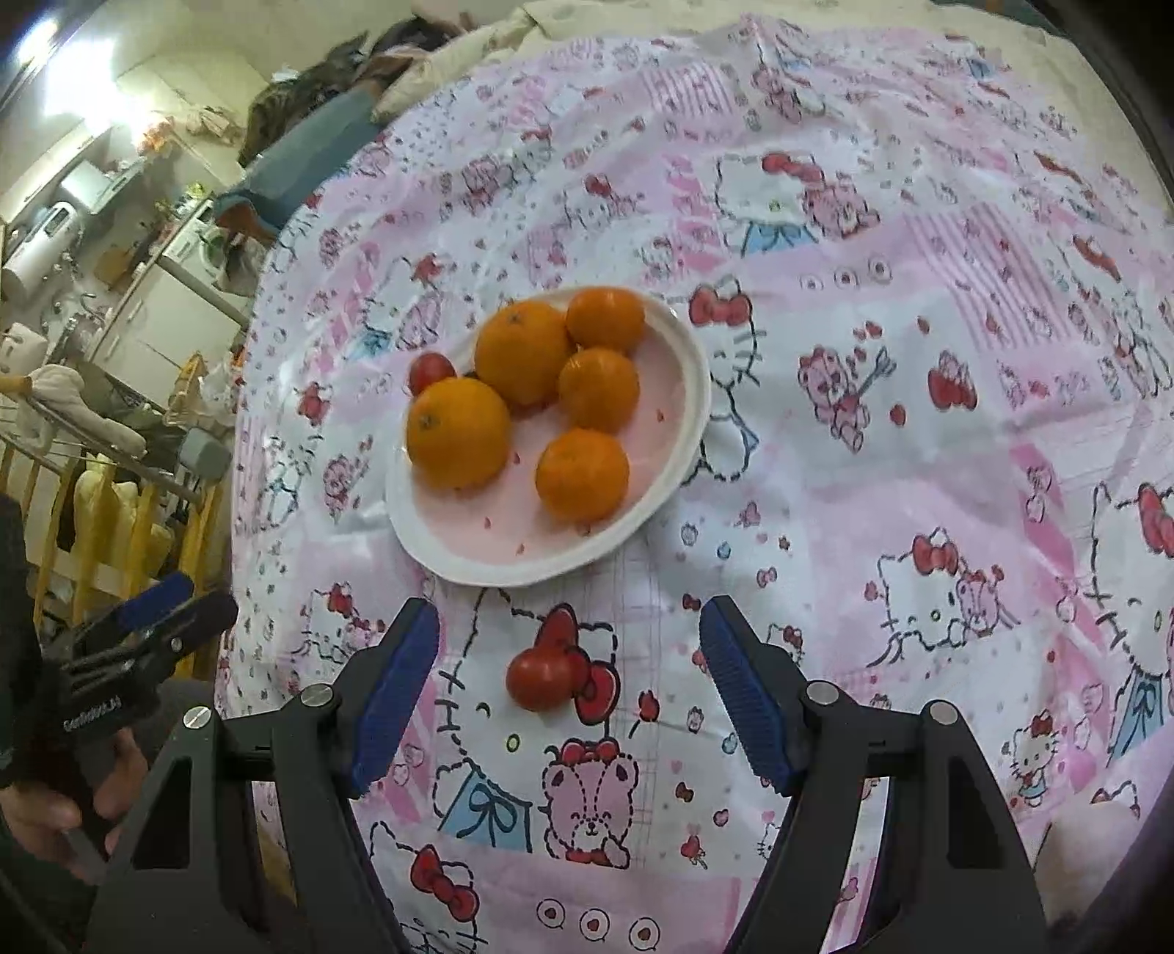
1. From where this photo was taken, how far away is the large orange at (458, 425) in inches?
9.0
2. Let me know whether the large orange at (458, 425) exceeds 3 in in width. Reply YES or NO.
NO.
